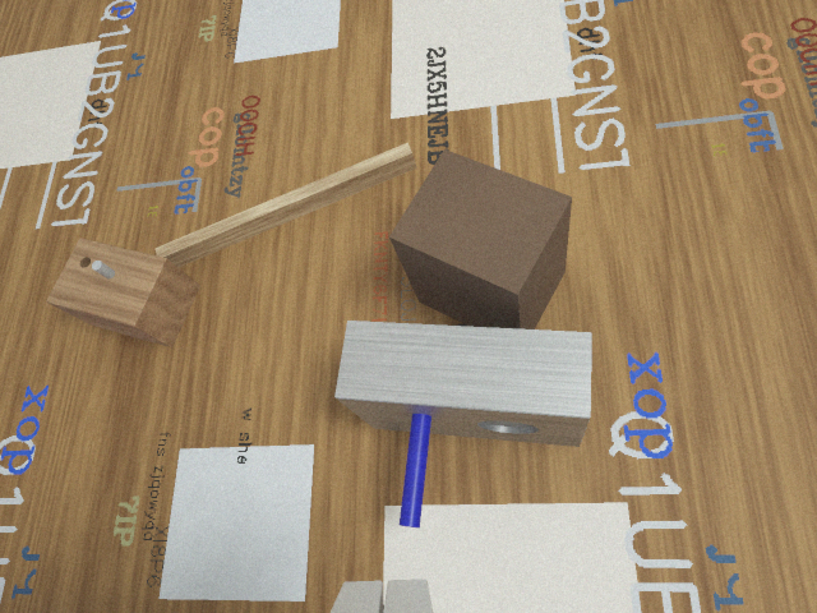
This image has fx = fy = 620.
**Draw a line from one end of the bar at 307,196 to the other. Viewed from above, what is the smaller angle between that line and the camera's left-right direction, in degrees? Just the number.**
19

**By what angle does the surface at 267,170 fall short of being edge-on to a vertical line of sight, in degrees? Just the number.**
90

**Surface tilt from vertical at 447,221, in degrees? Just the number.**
90

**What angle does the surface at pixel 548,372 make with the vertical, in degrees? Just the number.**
90

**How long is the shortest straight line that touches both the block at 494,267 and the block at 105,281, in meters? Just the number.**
0.151

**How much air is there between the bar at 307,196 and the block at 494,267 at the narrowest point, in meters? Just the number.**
0.058

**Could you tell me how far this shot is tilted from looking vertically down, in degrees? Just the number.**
25

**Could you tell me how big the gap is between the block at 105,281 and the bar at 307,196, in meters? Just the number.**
0.005

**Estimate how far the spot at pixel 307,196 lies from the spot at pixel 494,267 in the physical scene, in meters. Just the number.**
0.168

